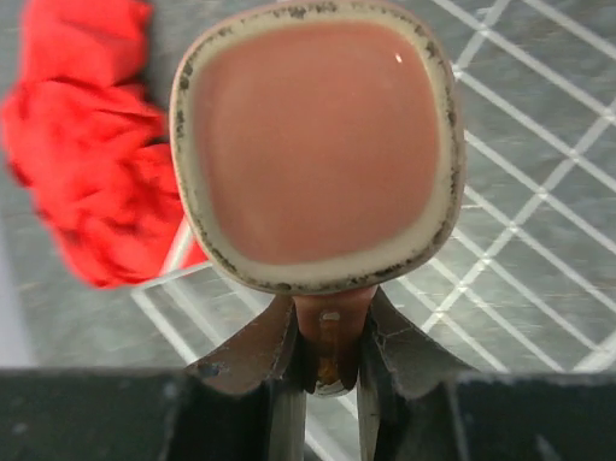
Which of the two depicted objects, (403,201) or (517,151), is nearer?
(403,201)

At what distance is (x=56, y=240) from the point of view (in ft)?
1.929

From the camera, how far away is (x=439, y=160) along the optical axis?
6.9cm

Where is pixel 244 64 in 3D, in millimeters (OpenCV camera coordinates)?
(-9, -23, 66)

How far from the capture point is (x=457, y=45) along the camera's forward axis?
318 millimetres

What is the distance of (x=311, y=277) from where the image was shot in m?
0.075

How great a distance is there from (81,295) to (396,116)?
0.668 meters

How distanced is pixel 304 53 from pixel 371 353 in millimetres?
54

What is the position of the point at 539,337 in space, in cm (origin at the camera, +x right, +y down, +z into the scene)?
(16.7, 7.8, 32.8)

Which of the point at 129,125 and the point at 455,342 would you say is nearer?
the point at 455,342

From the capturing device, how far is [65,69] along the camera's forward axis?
48.6 cm

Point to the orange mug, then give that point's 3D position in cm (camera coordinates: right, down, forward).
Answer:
(315,141), at (0.1, -1.3, 6.7)

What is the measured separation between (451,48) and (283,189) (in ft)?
0.976

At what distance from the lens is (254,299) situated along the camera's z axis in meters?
0.473

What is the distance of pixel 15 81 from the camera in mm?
618

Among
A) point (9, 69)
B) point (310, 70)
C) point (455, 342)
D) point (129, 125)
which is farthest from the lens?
point (9, 69)

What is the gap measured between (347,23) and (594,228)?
29.4cm

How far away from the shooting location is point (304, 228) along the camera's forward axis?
71mm
